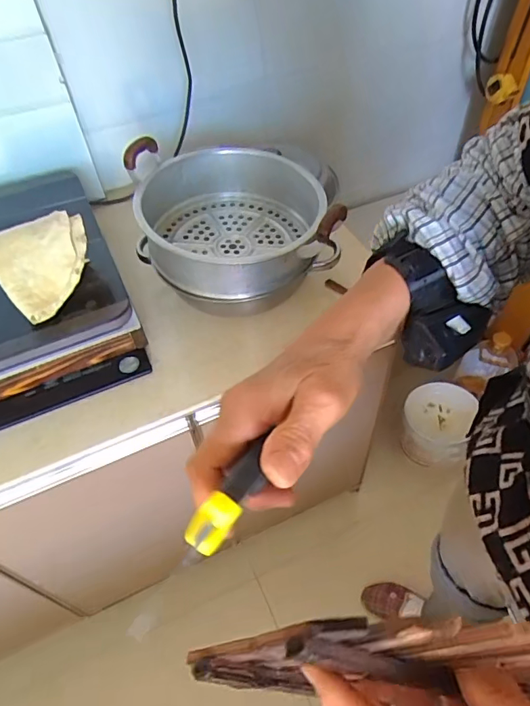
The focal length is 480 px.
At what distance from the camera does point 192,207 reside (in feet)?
2.91

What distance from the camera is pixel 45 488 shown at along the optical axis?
2.323 feet

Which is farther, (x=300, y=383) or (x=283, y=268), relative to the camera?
(x=283, y=268)

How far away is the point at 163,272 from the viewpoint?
733 mm

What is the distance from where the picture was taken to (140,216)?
0.72m

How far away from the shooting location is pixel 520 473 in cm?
37.2

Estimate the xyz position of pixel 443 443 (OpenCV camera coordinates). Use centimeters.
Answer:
(48.7, 24.7, 131.8)

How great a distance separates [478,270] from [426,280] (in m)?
0.04

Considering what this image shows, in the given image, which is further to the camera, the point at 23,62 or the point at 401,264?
the point at 23,62

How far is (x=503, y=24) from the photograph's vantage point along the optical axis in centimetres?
111.1

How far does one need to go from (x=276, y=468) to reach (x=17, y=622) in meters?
1.06

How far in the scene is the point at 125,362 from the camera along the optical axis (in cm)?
76.0

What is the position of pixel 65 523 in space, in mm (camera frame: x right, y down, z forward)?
(-350, 298, 853)

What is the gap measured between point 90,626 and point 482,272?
123.6cm

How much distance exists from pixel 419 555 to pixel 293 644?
4.069ft

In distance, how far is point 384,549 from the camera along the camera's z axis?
1.29m

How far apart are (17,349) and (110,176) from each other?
550mm

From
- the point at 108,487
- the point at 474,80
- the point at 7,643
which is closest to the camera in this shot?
the point at 108,487

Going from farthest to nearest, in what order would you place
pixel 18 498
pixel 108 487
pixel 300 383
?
pixel 108 487 → pixel 18 498 → pixel 300 383

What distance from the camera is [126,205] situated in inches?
42.39

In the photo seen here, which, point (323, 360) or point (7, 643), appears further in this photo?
point (7, 643)

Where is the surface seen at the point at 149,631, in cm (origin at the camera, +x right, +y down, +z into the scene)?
(-29.0, 69.8, 121.6)

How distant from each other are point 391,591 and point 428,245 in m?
1.16
